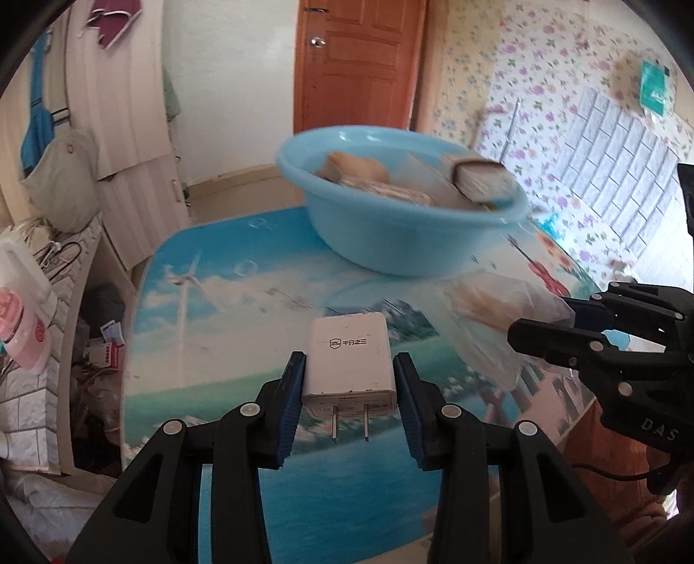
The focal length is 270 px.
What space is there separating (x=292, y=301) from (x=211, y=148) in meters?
1.493

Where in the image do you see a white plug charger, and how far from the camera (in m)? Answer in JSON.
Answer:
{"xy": [348, 353], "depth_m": 0.110}

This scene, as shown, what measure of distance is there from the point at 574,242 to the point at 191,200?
220.3 centimetres

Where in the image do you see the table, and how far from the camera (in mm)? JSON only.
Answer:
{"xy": [208, 329], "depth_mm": 182}

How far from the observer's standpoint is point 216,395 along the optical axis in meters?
0.147

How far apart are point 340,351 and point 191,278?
0.181 metres

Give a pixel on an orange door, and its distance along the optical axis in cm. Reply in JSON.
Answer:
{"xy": [360, 64], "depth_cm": 123.2}

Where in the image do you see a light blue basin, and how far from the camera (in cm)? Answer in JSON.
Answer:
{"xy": [404, 217], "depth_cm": 17.5}

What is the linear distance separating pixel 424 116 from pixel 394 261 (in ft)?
6.152

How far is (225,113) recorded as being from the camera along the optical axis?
1.113 m

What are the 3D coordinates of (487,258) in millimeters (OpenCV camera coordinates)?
(157, -36, 269)

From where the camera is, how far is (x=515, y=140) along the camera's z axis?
1.141m

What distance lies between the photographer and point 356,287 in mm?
222

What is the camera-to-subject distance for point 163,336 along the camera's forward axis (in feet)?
0.565

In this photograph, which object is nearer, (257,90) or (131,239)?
(131,239)

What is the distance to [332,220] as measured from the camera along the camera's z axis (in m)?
0.215

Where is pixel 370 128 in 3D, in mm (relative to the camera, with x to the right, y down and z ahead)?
(29, -214, 306)

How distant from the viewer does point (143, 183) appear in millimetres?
655

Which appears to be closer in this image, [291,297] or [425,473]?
[425,473]

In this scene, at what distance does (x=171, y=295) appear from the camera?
20.1 cm

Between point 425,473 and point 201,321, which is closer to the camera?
point 425,473
